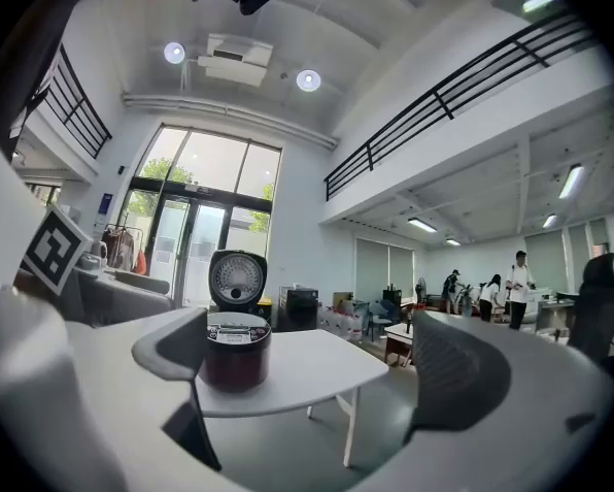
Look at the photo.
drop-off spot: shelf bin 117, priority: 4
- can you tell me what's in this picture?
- a fisheye view of a bright, high-ceilinged room with an open rice cooker on a white table, tall glass doors behind it and a few people standing off to the right.
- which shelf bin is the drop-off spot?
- bin 117
- How far is the spot at (253, 205) from me, looking through this camera? Reply in plain English.
- The depth of the spot at (253, 205) is 3.41 m.
- the depth at the spot at (373, 111)? Reply in plain English.
- The spot at (373, 111) sits 2.40 m from the camera.
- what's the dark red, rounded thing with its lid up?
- a rice cooker
- Do you think the spot at (344, 332) or the cooker seen at (236, 350) is closer to the camera? Reply in plain English.
- Of the spot at (344, 332) and the cooker seen at (236, 350), the lower depth value goes to the cooker seen at (236, 350).
- Checking: how far is the cooker seen at (236, 350) from the spot at (360, 150)? Reply in plain English.
- A straight line from the cooker seen at (236, 350) to the spot at (360, 150) would be 3.44 m long.
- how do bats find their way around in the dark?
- many bats make high-pitched calls and listen for the echoes.
